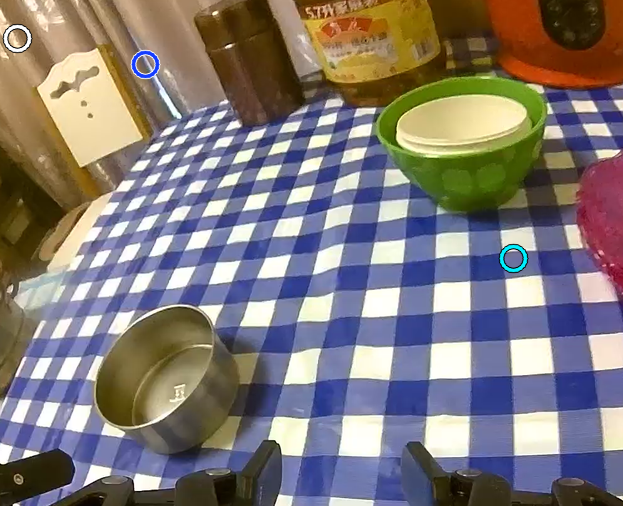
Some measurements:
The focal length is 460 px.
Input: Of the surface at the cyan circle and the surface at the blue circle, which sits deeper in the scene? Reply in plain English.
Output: That would be the surface at the blue circle.
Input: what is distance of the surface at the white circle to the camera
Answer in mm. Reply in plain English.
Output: Close to 1517 mm.
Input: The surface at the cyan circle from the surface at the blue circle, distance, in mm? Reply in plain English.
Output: Somewhere around 1689 mm.
